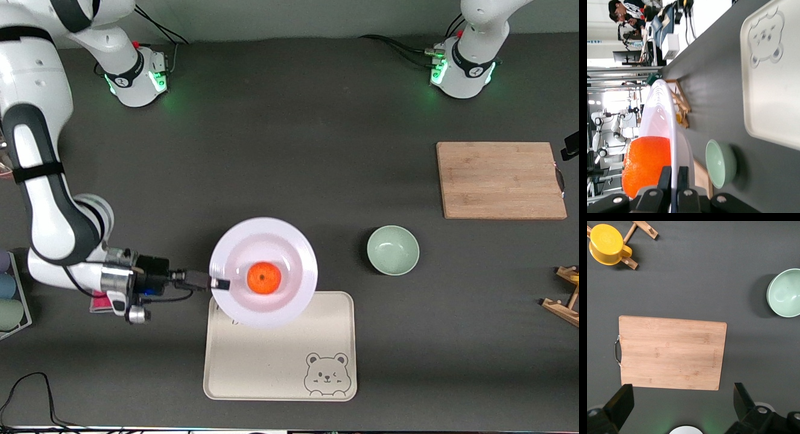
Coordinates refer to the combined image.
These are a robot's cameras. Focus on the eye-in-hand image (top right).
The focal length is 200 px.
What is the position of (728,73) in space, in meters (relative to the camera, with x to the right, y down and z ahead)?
(0.098, -0.093, 0.574)

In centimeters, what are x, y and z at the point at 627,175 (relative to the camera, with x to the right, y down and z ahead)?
(-6.5, 6.8, 19.2)

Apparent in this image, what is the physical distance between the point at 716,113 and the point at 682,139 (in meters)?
0.511

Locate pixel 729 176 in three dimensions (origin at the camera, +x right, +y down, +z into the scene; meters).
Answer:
(0.094, 0.186, 0.536)

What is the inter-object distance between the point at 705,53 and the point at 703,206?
2.158 ft

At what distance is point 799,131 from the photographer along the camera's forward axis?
346 mm

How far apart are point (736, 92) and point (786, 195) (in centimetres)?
26.5

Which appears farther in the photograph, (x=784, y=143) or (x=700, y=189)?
(x=784, y=143)

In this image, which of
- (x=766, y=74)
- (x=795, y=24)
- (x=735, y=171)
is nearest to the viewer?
(x=795, y=24)

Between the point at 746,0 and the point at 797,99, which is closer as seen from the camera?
the point at 797,99

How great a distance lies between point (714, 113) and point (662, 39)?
744 mm

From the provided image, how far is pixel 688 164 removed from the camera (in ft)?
0.528

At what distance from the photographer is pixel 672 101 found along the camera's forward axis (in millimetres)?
186

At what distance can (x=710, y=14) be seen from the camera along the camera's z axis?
68.2 cm

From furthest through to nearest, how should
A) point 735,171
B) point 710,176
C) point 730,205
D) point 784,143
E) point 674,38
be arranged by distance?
point 674,38
point 710,176
point 735,171
point 784,143
point 730,205

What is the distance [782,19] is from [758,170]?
0.325 meters

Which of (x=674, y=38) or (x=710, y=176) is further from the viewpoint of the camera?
(x=674, y=38)

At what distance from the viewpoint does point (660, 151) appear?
0.196m

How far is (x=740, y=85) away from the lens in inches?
20.45

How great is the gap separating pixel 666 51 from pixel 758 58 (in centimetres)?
76.9

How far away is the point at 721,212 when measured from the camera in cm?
10.2

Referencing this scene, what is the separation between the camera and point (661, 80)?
21.4cm

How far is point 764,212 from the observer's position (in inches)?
18.12
